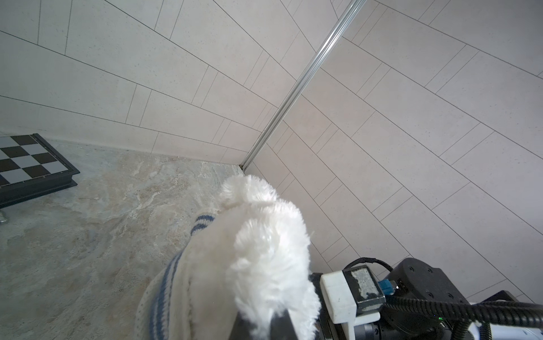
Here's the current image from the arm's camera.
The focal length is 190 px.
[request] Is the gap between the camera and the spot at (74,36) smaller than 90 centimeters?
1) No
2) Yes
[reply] 2
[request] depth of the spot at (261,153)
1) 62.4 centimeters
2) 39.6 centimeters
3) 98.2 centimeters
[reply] 3
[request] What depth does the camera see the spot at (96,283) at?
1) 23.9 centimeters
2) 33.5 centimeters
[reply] 2
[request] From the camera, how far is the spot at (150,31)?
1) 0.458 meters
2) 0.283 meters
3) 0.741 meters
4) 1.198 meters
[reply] 1
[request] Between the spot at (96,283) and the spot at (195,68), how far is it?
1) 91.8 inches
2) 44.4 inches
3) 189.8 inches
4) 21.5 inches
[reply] 4
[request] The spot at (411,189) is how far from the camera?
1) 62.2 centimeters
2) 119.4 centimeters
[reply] 1
